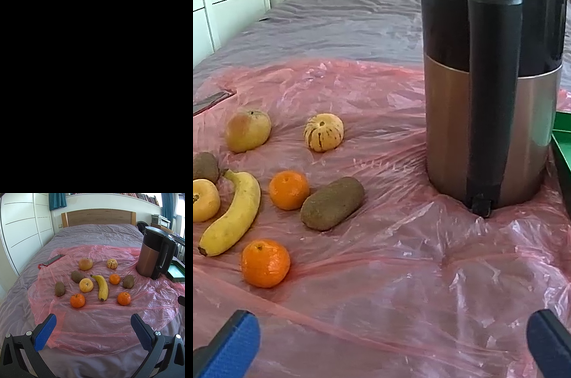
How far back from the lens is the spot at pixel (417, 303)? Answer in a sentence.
The camera depth at the spot at pixel (417, 303) is 23.1 cm.
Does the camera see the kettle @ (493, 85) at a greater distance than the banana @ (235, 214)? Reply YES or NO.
NO
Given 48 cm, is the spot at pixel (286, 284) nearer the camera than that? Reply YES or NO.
YES
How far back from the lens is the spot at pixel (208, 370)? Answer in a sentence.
From the viewpoint of this photo, the spot at pixel (208, 370) is 6.8 cm away.
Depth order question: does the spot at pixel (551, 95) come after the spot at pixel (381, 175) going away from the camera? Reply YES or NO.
NO
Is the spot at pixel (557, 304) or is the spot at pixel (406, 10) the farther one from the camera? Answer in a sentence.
Between the spot at pixel (406, 10) and the spot at pixel (557, 304), the one that lies farther from the camera is the spot at pixel (406, 10).
